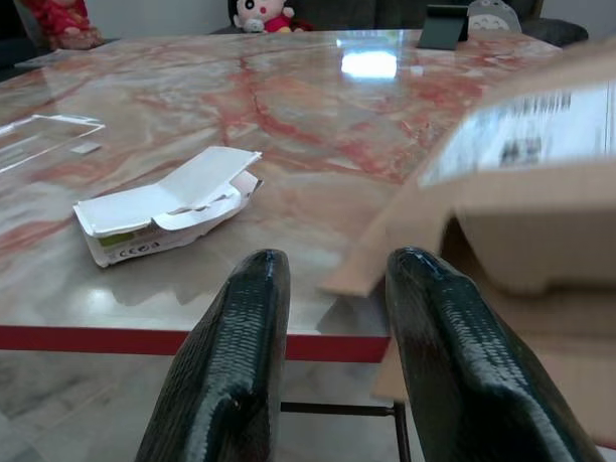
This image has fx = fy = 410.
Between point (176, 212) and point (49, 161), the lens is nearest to point (176, 212).
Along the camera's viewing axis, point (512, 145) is 20 cm out.
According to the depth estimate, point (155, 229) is 23 cm from the camera.
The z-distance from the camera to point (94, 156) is 36 cm.
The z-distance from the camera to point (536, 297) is 17 cm.
